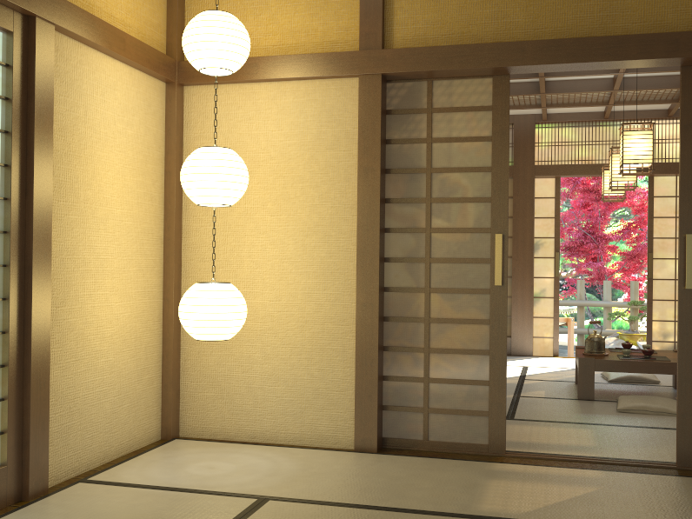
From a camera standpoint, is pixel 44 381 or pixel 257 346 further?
pixel 257 346

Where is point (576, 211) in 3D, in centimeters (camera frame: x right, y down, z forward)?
(370, -77, 1232)

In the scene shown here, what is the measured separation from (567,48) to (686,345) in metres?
1.77

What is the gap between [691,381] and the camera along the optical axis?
13.9 ft

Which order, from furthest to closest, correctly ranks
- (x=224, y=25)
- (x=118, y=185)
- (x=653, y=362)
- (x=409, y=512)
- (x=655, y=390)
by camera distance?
(x=655, y=390), (x=653, y=362), (x=118, y=185), (x=224, y=25), (x=409, y=512)

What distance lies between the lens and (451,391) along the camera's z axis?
4.59 m

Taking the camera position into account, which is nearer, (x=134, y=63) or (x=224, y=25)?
(x=224, y=25)

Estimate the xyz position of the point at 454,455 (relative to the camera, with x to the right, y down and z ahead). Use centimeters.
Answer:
(63, 114, 449)

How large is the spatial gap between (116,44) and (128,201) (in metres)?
0.86

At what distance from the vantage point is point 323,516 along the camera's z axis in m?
3.34

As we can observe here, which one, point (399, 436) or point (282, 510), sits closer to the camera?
point (282, 510)

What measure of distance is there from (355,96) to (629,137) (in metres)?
2.25

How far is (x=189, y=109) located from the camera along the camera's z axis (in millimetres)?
4914

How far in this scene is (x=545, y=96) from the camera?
8110 millimetres

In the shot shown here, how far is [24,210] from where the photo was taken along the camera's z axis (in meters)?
3.57

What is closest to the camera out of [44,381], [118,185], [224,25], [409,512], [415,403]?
[409,512]

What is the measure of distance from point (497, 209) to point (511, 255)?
5239mm

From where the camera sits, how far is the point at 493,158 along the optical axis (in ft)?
14.9

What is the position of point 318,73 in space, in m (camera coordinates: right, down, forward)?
(-0.16, -1.11, 4.62)

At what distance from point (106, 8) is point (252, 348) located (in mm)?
2124

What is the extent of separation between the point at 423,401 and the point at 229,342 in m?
1.25

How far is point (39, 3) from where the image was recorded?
11.7ft

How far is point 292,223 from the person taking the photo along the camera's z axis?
15.5 ft
